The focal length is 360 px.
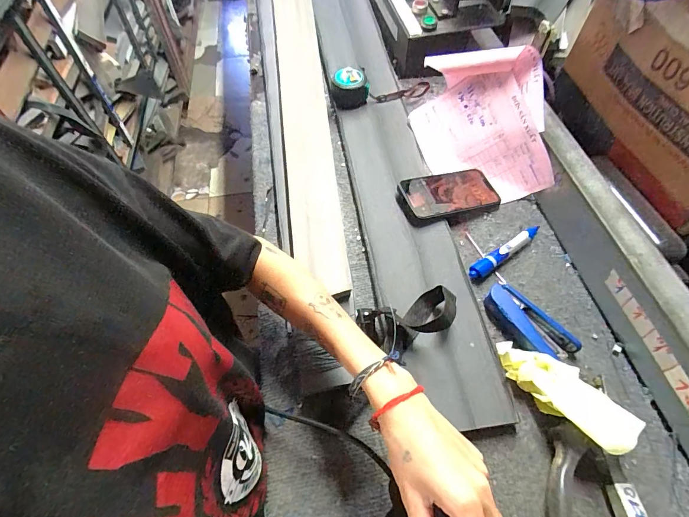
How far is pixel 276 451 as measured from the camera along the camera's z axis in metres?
0.369

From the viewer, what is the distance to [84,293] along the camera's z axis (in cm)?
19.7

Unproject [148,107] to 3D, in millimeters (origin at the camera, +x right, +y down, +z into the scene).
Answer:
(-796, -613, 1465)

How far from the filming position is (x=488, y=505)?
235mm

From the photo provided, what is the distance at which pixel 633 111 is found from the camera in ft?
1.491

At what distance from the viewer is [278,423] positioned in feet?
1.255

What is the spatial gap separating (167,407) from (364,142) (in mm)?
481

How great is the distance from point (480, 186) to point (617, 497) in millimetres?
385

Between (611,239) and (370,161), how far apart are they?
33.1 centimetres

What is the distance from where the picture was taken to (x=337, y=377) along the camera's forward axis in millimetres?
385

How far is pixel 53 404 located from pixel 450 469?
232 millimetres

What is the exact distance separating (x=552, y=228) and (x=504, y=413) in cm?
27.2

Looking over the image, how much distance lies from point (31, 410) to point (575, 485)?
0.438 meters

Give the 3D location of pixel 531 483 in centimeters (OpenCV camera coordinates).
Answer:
(18.3, 22.0, 35.2)

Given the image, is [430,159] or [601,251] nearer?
[601,251]

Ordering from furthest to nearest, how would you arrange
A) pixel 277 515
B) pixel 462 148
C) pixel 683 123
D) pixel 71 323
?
pixel 462 148 → pixel 683 123 → pixel 277 515 → pixel 71 323

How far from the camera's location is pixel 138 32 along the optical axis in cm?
146.9

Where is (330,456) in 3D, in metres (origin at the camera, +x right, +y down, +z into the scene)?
(-0.014, 0.202, 0.366)

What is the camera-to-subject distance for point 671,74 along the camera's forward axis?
39.4cm

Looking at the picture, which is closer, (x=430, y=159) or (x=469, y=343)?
(x=469, y=343)

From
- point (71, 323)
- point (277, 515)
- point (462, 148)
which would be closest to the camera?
point (71, 323)

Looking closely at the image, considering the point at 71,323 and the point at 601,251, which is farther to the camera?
the point at 601,251

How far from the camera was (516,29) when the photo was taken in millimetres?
616
